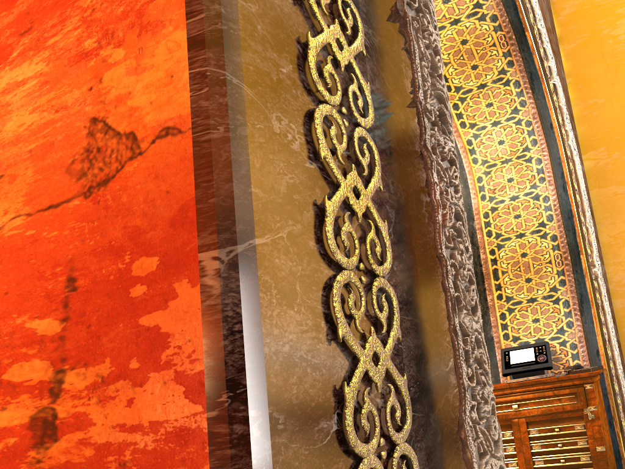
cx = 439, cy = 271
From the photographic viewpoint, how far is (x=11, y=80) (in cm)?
101

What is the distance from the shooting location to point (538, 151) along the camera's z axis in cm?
509

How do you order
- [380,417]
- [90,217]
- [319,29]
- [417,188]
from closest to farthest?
1. [90,217]
2. [380,417]
3. [319,29]
4. [417,188]

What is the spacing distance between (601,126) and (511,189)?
254 cm

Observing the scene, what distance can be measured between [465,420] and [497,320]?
396 cm

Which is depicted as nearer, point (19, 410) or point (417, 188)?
point (19, 410)

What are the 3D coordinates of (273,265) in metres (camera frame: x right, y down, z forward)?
(-0.26, -0.01, 0.81)

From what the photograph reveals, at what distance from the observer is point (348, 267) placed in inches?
38.8

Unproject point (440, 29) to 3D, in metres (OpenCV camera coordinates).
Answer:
(-0.01, -2.11, 4.52)

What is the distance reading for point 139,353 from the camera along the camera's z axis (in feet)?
2.54

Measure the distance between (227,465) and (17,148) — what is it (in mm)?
764

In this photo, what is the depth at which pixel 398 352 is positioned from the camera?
112 cm

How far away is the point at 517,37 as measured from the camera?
4.53 m

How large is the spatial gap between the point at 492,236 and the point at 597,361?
1.57m

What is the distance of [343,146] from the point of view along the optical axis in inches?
41.8

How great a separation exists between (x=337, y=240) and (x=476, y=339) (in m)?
0.50

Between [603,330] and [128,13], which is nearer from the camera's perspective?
[128,13]

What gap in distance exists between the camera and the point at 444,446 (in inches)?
48.5

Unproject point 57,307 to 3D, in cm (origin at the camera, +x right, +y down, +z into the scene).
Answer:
(-63, 6, 87)

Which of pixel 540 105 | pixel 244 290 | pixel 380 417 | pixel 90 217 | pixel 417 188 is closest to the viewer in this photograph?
pixel 244 290

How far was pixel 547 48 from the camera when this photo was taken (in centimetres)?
459

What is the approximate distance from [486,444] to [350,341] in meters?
0.46

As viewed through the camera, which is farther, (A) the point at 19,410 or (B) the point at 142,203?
(A) the point at 19,410
